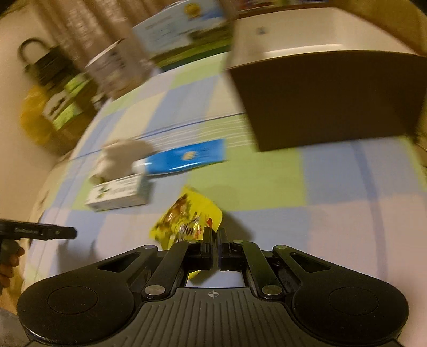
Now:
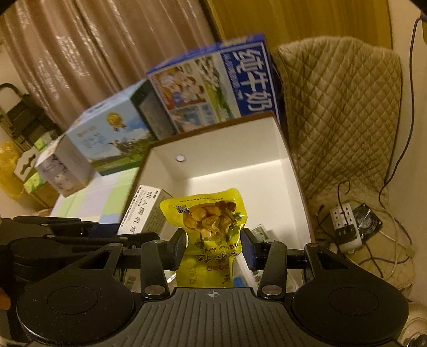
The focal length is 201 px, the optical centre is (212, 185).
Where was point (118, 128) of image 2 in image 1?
[194, 18]
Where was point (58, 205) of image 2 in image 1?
[102, 111]
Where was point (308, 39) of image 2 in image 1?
out of view
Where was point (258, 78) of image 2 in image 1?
out of view
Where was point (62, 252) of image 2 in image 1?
on the gripper
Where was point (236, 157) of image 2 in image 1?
[307, 36]
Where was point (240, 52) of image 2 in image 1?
out of view
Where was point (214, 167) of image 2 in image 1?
[289, 43]
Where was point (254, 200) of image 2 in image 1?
hidden
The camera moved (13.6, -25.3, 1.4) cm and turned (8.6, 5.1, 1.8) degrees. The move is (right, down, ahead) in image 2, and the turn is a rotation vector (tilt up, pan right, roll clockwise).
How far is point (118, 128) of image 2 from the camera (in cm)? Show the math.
Same point in image 1: (194, 18)
Lens distortion: too large to triangulate
Depth: about 45.6 cm
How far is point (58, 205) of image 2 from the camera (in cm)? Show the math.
Same point in image 1: (102, 111)
Lens distortion: too large to triangulate
Depth: about 61.4 cm
